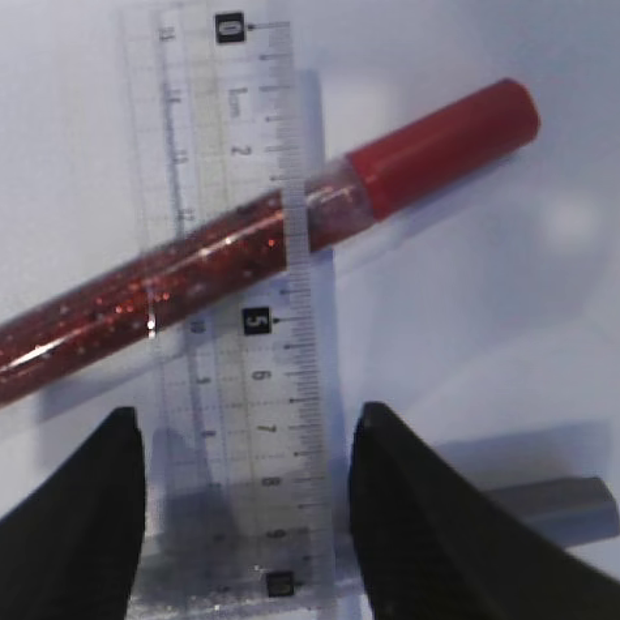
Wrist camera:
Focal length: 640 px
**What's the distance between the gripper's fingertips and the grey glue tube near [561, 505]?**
about 0.063 m

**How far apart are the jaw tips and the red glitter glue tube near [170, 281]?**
about 0.030 m

